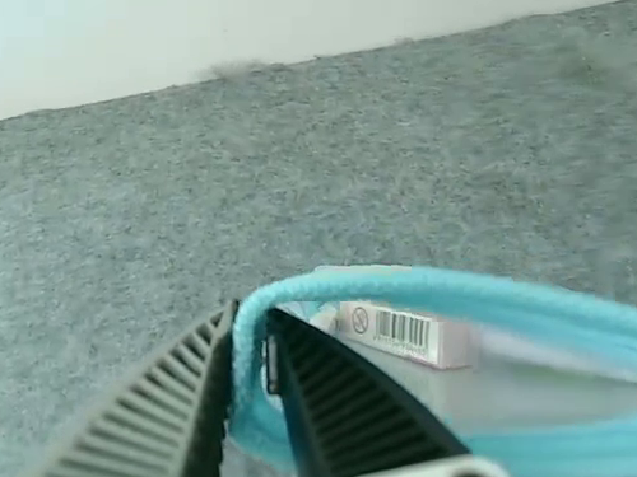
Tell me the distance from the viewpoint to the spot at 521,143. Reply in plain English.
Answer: Along the camera's viewing axis, the spot at 521,143 is 40.2 centimetres out.
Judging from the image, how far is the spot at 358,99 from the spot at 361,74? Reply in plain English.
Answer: In the real scene, the spot at 358,99 and the spot at 361,74 are separated by 3.2 centimetres, point to point.
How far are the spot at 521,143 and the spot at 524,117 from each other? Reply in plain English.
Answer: distance from the spot at 521,143 to the spot at 524,117 is roughly 2.8 centimetres
